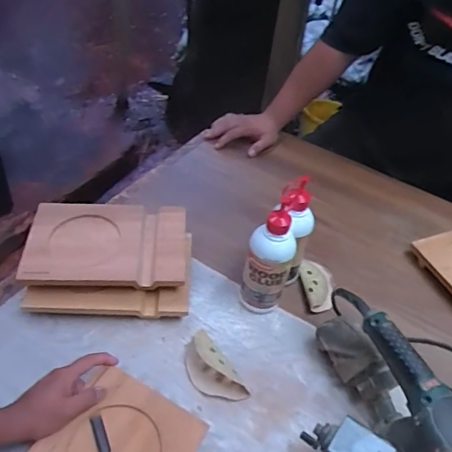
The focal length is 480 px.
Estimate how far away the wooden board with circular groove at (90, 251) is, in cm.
78.2
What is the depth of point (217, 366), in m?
0.68
